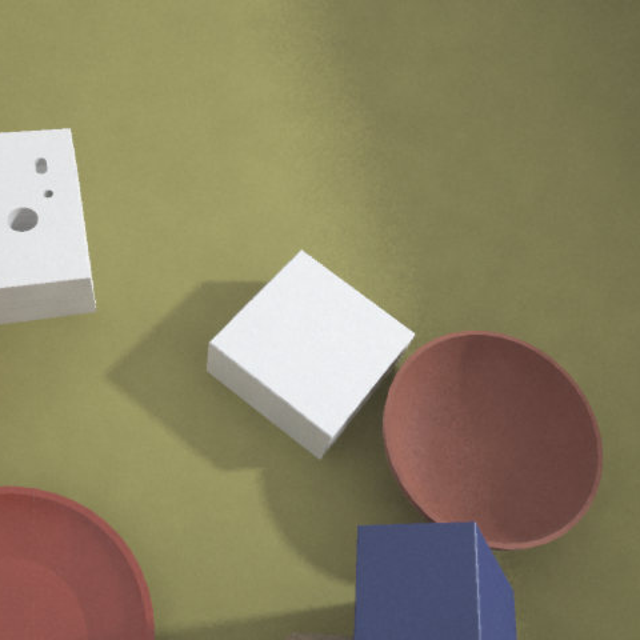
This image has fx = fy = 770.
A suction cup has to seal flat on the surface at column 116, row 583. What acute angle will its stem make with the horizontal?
64°
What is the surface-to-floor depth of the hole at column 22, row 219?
0.7 inches
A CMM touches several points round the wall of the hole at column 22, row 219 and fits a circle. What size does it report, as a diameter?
0.7 inches
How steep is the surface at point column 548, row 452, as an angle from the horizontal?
43°
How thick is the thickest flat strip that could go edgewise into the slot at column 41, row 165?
0.3 inches
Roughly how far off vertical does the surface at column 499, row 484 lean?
88°
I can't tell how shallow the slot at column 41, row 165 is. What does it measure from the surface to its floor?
0.3 inches
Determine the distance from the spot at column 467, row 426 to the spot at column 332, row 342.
4.2 inches
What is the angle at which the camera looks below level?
60°
